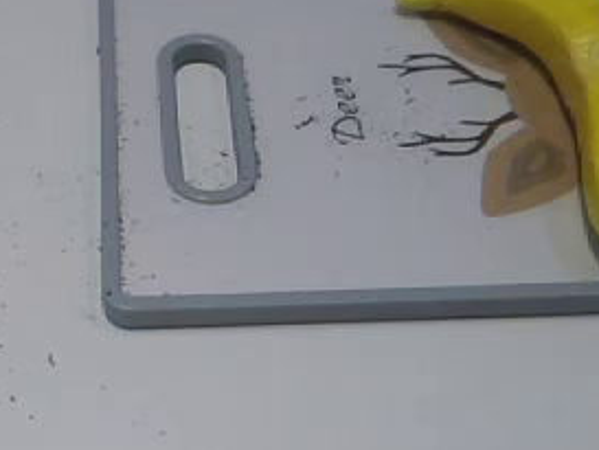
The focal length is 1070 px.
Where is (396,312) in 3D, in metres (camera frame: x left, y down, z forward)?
(-0.037, 0.034, 0.425)

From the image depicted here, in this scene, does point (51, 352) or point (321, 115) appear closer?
point (51, 352)

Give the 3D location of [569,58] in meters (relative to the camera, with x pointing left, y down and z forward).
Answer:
(-0.114, -0.071, 0.490)

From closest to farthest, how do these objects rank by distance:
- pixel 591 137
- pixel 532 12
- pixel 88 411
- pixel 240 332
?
pixel 88 411
pixel 240 332
pixel 591 137
pixel 532 12

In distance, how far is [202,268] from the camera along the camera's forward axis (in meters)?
0.430

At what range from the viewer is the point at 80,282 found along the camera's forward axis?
0.425 m

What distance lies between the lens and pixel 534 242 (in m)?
0.451

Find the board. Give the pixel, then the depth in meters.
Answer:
(117, 143), 0.476 meters

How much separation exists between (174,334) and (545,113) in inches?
7.99

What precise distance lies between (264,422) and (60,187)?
0.146 metres

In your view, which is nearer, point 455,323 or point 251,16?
point 455,323

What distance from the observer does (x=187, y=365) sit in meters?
0.402

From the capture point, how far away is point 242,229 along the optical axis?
446 millimetres

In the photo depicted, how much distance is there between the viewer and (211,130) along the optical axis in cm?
48.8

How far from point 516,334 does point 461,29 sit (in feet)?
0.590

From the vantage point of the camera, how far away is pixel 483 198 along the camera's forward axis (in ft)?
1.530

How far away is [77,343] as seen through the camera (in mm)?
404

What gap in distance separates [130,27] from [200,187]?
11.3 centimetres
